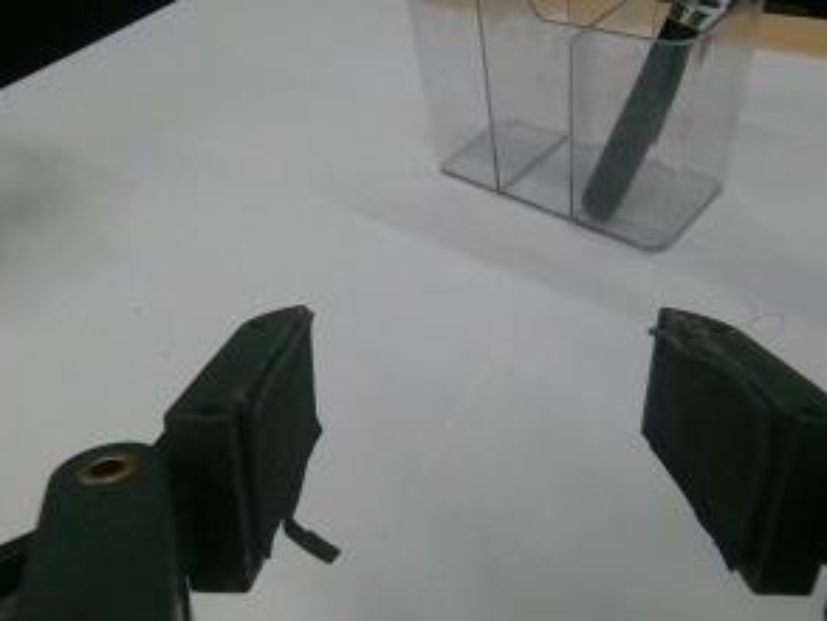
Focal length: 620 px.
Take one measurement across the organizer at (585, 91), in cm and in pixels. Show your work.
Real span ≈ 13.1 cm
Edges: (433, 125), (735, 125)
Span in the image = 735 - 433 = 302 px
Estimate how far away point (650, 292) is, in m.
0.24
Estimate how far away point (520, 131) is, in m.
0.26
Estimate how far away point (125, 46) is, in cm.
51.9
